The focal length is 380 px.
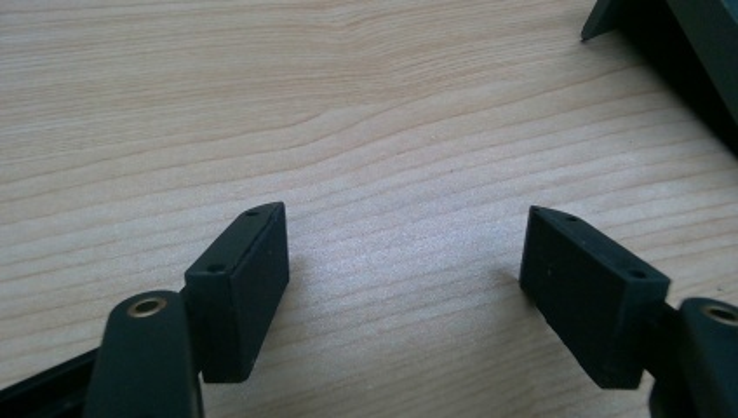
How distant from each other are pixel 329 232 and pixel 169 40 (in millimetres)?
114

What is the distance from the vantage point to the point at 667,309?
0.064 meters

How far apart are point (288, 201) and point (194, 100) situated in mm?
59

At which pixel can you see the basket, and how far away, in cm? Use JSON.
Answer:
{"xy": [679, 60], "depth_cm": 15.8}

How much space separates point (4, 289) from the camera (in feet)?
0.355

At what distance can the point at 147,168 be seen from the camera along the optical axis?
0.423 feet

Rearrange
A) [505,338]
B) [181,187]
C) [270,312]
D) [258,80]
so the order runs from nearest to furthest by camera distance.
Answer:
1. [270,312]
2. [505,338]
3. [181,187]
4. [258,80]

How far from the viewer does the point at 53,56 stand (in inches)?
6.05

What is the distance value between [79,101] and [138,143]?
0.034 metres

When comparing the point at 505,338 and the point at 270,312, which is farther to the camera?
the point at 505,338

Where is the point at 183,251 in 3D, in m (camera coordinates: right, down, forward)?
(-0.057, 0.013, 0.115)

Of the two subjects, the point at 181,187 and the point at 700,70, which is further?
the point at 700,70

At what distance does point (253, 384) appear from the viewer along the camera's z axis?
0.098 m

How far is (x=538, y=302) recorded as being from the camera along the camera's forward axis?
0.093 meters

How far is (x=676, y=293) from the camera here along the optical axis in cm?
11.1

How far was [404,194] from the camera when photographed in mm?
126

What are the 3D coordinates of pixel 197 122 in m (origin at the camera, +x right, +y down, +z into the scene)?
(-0.063, -0.032, 0.139)

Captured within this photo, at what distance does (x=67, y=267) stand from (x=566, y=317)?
136 millimetres
